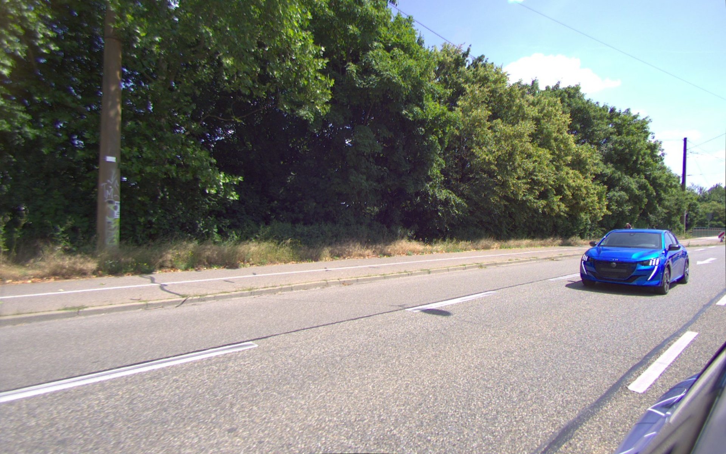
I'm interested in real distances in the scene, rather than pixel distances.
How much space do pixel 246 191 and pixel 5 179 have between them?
7.43 metres

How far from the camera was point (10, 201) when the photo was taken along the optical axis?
10.2 m

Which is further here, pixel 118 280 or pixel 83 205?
pixel 83 205

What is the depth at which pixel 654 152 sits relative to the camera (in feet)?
116

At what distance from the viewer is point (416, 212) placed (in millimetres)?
20537

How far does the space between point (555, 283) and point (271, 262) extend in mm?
8166

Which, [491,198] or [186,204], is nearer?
[186,204]

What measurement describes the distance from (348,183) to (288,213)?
2.67 meters

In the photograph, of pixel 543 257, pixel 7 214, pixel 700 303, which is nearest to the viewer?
pixel 700 303

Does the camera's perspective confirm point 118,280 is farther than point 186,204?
No

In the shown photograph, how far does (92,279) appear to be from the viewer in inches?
339

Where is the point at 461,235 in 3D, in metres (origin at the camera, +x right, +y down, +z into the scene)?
(5.64, 0.66, 20.39)

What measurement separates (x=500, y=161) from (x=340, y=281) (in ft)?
52.3

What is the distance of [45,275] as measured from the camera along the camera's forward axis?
8452 millimetres

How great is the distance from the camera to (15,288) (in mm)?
7484

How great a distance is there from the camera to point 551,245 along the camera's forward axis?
2364cm

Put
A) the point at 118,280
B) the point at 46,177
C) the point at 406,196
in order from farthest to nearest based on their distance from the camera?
the point at 406,196 > the point at 46,177 > the point at 118,280

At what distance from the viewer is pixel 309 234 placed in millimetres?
14590

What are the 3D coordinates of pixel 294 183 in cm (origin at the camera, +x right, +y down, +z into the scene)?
(-266, -159, 1574)

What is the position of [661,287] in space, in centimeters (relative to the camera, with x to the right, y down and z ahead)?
(689, 142, 853)

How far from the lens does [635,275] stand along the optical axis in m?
8.51

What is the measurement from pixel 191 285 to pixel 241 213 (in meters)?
6.40

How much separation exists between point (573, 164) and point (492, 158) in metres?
8.38
